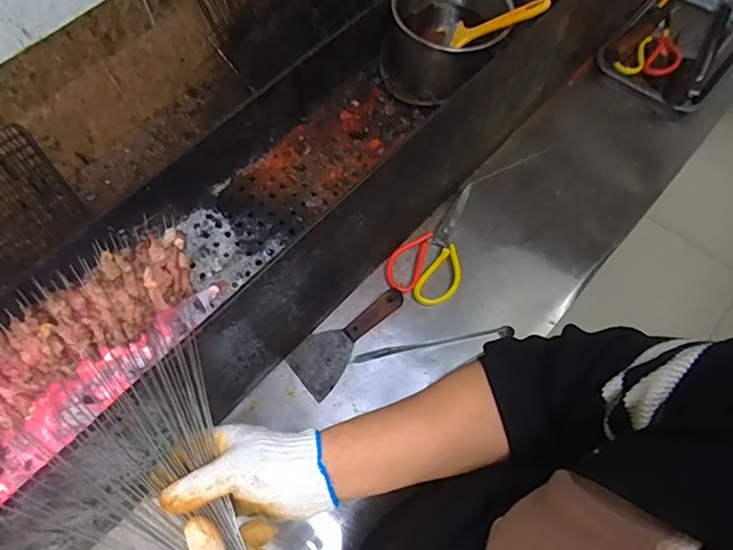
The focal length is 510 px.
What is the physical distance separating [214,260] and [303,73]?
0.28 m

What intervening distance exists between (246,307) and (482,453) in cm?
27.6

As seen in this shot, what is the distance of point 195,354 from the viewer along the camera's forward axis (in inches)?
18.92

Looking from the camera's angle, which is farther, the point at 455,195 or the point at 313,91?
the point at 455,195

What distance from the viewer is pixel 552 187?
882 millimetres

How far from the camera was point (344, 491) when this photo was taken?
0.42 m

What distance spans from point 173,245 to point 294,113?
28.3 centimetres

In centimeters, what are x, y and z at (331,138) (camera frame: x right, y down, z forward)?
(-5.1, -19.4, 72.2)

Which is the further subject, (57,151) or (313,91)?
(57,151)

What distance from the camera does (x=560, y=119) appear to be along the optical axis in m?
1.05

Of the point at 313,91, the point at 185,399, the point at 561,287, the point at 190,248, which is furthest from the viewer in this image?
the point at 561,287

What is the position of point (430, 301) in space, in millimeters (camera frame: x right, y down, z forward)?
(97, 41, 795)

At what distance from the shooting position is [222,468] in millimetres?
409

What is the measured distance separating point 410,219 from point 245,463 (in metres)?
0.50

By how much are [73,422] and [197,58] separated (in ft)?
2.28

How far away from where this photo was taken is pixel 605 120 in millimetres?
1026

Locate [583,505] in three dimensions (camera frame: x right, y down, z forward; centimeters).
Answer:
(11.1, 11.9, 27.1)

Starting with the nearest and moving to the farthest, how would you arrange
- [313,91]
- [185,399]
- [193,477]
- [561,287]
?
[193,477] → [185,399] → [313,91] → [561,287]

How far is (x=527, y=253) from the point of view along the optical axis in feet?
2.72

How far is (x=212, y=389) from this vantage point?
66.9cm

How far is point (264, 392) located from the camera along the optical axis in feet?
2.39

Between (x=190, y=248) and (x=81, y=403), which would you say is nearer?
(x=81, y=403)

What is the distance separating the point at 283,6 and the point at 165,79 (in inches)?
10.00
